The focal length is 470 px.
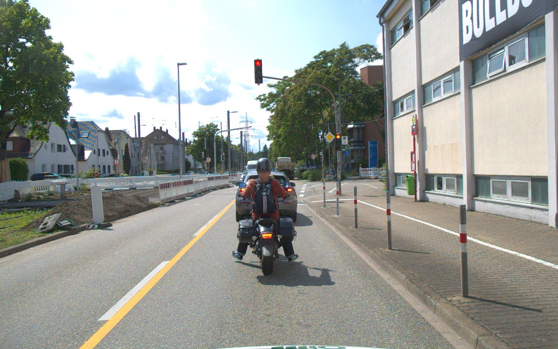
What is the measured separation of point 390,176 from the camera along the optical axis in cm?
2257

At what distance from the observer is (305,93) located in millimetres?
54443

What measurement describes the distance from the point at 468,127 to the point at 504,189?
240cm

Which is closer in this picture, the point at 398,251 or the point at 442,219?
the point at 398,251

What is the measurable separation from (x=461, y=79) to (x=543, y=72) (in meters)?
3.85

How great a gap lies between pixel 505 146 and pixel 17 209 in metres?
21.5

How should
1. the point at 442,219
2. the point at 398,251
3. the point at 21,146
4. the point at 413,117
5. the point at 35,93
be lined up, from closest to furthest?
1. the point at 398,251
2. the point at 442,219
3. the point at 413,117
4. the point at 35,93
5. the point at 21,146

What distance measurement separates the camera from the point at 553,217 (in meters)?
9.76

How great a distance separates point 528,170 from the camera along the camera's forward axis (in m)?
10.9

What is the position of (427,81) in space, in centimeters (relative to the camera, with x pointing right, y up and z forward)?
(535, 318, 1746)

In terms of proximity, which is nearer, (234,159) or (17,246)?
(17,246)

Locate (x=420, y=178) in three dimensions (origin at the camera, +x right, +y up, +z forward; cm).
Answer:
(530, -26, 1817)

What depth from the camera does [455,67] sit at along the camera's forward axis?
48.8ft

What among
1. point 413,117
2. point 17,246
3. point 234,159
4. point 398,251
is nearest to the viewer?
point 398,251

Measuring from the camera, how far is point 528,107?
35.5 feet

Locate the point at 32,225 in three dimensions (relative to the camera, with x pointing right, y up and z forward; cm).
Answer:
(-731, -149, 1368)

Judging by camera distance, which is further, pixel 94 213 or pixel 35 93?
pixel 35 93

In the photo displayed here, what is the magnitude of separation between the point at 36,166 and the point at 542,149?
61.4 m

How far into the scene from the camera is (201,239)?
10.1m

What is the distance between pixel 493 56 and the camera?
12621 millimetres

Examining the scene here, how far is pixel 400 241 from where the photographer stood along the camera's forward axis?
29.3 ft

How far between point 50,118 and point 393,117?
23138 mm

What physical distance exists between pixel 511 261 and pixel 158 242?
6868 mm
